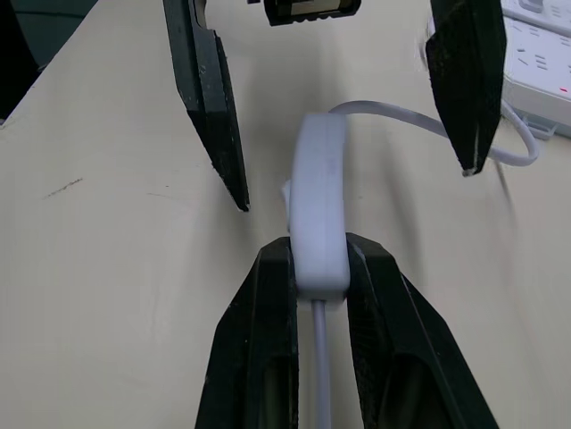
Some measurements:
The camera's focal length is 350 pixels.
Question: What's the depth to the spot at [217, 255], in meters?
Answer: Depth: 0.157 meters.

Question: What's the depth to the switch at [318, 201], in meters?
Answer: Depth: 0.087 meters.

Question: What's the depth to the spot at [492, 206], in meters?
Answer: Depth: 0.202 meters.

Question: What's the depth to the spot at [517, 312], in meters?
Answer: Depth: 0.171 meters.

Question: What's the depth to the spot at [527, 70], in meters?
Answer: Depth: 0.235 meters.

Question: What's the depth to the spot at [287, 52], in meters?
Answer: Depth: 0.236 meters.

